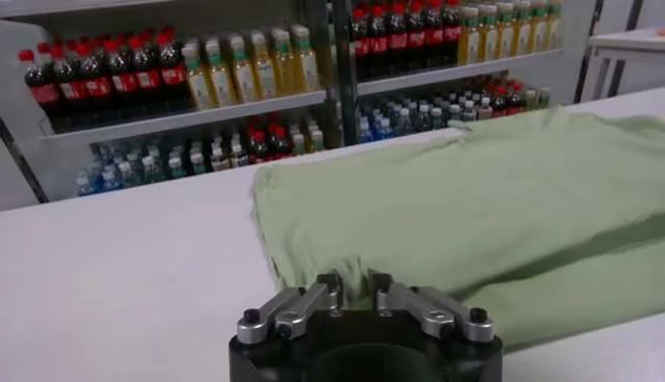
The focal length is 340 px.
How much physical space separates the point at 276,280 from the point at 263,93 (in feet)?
3.192

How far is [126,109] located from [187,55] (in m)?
0.260

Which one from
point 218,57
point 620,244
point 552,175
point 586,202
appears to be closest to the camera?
point 620,244

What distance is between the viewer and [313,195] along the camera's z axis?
1.351 ft

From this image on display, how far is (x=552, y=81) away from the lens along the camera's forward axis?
144.6 centimetres

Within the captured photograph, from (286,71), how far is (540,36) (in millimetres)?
995

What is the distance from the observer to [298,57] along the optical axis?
114.1cm

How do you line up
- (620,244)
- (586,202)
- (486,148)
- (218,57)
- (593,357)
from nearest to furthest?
(593,357) < (620,244) < (586,202) < (486,148) < (218,57)

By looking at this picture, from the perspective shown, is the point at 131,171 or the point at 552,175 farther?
the point at 131,171

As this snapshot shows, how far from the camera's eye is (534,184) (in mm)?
382

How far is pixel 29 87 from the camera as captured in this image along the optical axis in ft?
3.215

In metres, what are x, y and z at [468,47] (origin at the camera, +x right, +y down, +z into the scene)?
(0.502, -0.553, 1.261)

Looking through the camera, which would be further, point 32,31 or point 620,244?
point 32,31

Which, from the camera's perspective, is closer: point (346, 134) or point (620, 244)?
point (620, 244)

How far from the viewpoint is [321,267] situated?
300mm

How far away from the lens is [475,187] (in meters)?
0.391

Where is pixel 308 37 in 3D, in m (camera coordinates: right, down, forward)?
(-0.081, -0.524, 1.129)

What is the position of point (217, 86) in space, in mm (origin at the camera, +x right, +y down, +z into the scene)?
(-371, -355, 1103)

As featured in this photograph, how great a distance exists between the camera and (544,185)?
377mm

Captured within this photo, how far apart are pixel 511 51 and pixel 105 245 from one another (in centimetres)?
146.5

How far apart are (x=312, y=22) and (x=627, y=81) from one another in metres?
2.427

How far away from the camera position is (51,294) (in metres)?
0.307

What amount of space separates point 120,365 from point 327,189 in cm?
26.5
